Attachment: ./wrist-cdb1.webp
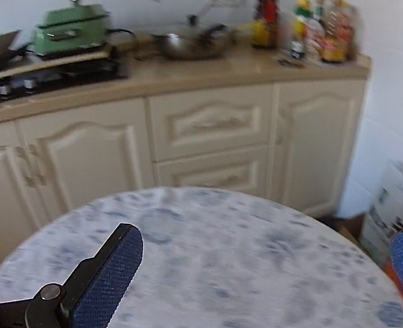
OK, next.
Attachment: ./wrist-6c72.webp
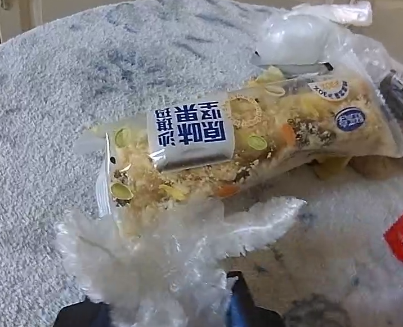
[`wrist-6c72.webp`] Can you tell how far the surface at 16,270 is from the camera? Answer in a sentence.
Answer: That's 13.2 cm.
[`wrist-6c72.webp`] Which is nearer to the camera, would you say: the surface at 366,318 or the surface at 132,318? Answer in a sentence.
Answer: I'd say the surface at 132,318.
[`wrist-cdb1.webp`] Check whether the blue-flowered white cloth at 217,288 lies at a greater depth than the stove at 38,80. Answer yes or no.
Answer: no
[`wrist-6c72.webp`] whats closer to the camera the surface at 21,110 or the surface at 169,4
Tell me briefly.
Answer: The surface at 21,110, I think.
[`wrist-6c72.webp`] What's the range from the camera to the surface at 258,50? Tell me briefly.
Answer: Somewhere near 26.6 cm.
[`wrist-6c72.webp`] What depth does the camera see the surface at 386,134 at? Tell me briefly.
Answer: 20.3 cm.
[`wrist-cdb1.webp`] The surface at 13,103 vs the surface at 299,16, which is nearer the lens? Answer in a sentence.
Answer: The surface at 13,103 is the nearer one.
